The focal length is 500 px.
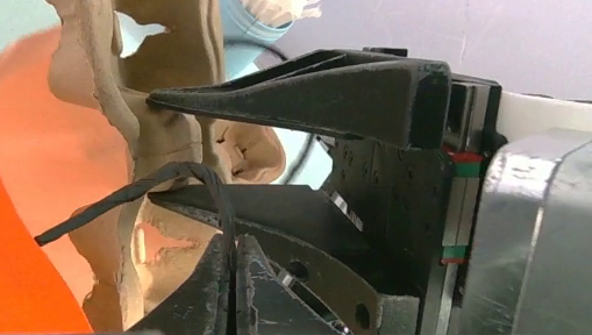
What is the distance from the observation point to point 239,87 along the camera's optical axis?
0.633 feet

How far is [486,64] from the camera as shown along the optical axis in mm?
730

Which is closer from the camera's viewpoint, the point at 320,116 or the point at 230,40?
the point at 320,116

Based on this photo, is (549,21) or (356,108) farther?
(549,21)

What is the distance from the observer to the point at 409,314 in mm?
140

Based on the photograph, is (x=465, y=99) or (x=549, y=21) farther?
(x=549, y=21)

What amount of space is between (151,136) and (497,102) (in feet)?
0.400

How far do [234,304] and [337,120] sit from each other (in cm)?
7.4

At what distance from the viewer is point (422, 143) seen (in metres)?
0.130

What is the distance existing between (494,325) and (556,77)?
0.703 meters

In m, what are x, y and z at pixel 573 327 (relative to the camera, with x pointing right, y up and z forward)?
(0.043, -0.025, 0.082)

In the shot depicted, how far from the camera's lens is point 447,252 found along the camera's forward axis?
5.30 inches

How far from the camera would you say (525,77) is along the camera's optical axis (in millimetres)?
719

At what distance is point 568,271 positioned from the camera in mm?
80

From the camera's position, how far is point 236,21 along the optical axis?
22.83 inches

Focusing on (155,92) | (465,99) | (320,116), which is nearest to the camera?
(465,99)

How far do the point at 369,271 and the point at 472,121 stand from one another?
0.051 m

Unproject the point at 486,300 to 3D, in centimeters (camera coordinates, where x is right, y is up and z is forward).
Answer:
(3.2, -2.3, 8.9)

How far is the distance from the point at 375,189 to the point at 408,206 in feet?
0.081

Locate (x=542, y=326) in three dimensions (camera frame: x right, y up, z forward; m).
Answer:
(0.039, -0.026, 0.084)

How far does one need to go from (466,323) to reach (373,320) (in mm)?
50

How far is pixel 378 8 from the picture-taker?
74.5 cm

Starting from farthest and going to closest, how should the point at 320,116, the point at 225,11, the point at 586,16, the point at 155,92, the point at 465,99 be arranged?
the point at 586,16 → the point at 225,11 → the point at 155,92 → the point at 320,116 → the point at 465,99
